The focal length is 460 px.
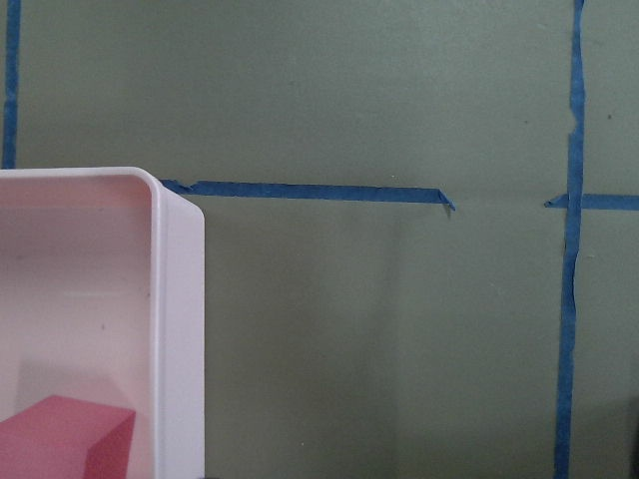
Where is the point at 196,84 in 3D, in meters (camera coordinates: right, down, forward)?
(-0.089, -0.109, 0.329)

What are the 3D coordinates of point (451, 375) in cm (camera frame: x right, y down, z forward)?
(9.0, 9.5, 31.8)

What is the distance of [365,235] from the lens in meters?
0.322

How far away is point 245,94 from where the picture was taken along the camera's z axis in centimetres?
32.7

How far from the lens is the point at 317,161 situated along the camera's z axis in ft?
1.062

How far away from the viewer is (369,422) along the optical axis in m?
0.321

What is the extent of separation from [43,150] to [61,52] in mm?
72

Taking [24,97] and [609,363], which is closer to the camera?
[609,363]

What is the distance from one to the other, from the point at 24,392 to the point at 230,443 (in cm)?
15.3

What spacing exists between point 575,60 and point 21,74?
1.290 ft

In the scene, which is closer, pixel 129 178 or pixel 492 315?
pixel 129 178

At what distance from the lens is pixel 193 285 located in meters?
0.289

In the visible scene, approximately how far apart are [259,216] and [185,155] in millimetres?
69

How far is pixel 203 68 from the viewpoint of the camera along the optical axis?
32.8 centimetres

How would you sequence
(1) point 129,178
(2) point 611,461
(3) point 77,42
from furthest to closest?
(3) point 77,42, (2) point 611,461, (1) point 129,178

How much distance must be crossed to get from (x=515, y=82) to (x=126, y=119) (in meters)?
0.274

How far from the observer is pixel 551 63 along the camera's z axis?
316mm

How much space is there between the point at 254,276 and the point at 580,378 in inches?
9.22

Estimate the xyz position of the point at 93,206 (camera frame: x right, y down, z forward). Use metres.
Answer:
(-0.161, -0.023, 0.327)

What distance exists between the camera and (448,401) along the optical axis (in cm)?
31.8

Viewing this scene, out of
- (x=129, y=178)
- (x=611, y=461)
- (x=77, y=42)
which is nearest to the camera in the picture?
(x=129, y=178)

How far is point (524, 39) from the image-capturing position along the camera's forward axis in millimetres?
317
